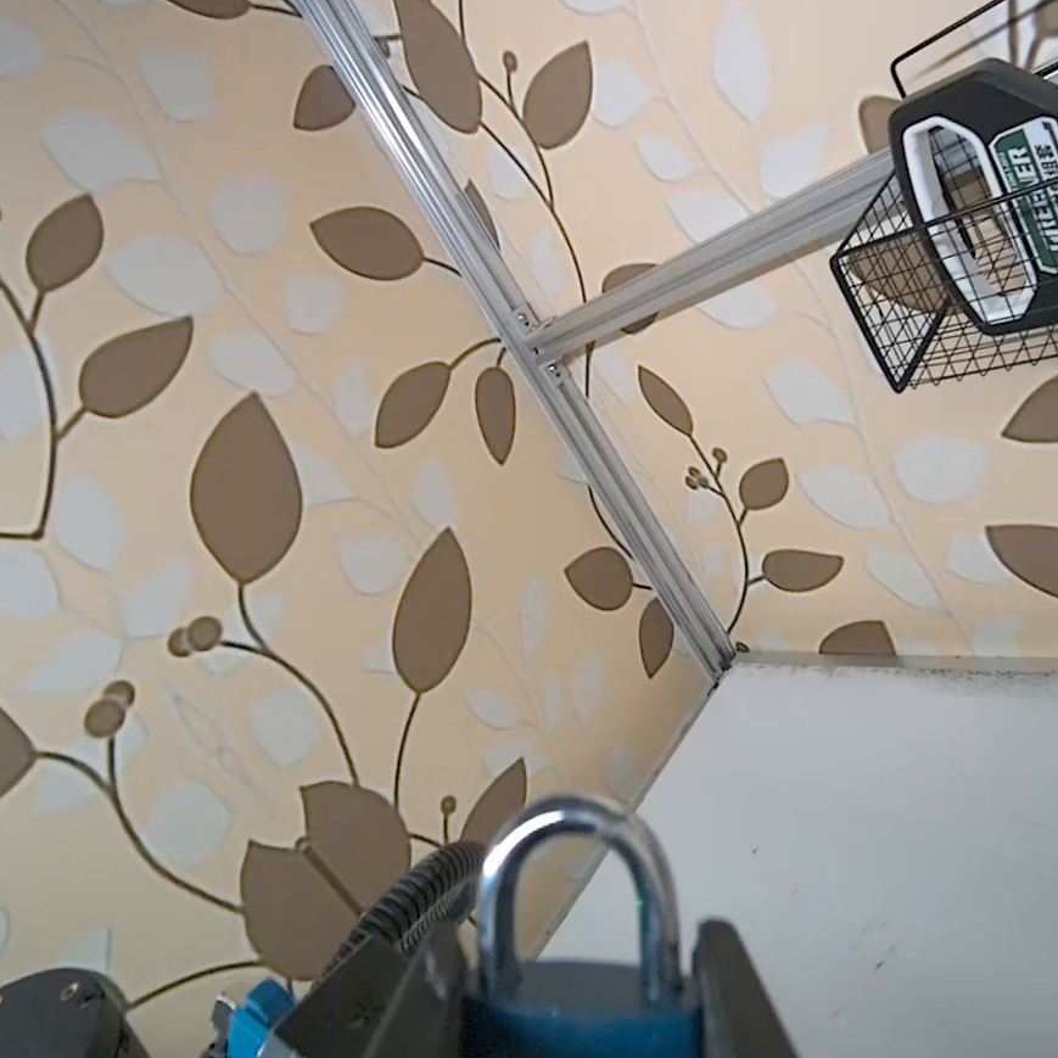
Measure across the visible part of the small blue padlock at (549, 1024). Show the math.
True size ≈ 2.2 cm
Edges: (465, 1024), (699, 1024)
Apparent size = 699 − 465 = 234 px
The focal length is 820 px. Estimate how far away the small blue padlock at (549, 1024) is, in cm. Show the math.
Distance = focal length × true size / apparent size = 820 × 2.2 / 234 = 7.7 cm
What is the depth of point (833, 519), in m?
0.790
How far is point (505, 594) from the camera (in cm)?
87.5
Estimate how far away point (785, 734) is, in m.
0.815
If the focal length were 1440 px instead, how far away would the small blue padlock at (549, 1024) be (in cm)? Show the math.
Distance = focal length × true size / apparent size = 1440 × 2.2 / 234 = 13.5 cm
